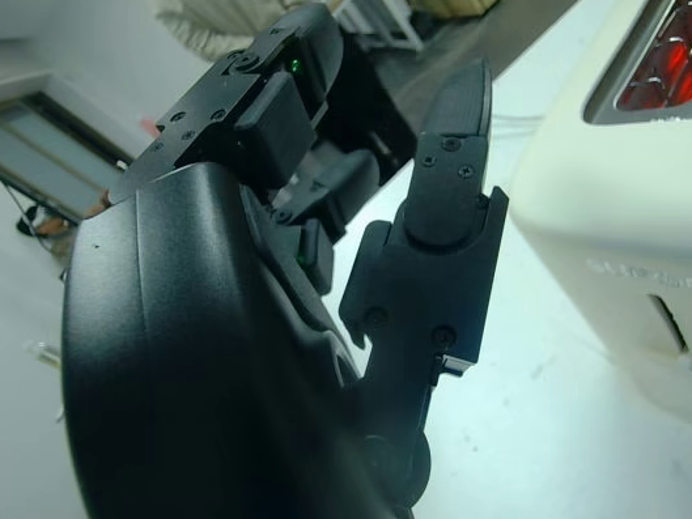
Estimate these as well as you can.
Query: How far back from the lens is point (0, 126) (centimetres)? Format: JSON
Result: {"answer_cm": 291.7}
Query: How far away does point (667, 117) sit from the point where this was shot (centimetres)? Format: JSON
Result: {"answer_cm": 12.5}
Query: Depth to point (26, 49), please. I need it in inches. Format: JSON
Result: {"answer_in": 128.6}
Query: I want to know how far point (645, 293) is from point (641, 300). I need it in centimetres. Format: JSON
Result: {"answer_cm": 0.5}
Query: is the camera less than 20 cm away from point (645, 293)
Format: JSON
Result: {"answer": true}
